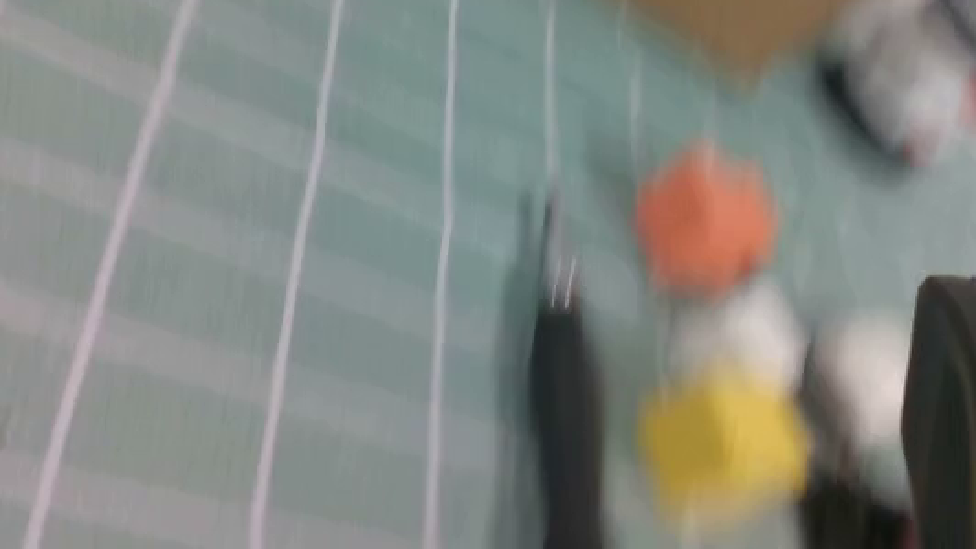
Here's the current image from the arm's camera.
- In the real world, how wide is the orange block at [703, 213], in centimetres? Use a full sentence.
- The true width of the orange block at [703, 213] is 5.9 centimetres.
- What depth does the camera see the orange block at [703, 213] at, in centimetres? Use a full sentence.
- Along the camera's viewing axis, the orange block at [703, 213] is 40.2 centimetres out.
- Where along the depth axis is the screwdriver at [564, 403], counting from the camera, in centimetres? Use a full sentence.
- The distance between the lens and the screwdriver at [564, 403] is 33.1 centimetres.
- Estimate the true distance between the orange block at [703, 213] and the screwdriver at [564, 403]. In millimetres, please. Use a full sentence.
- Measured in 3D, the distance from the orange block at [703, 213] to the screwdriver at [564, 403] is 100 millimetres.
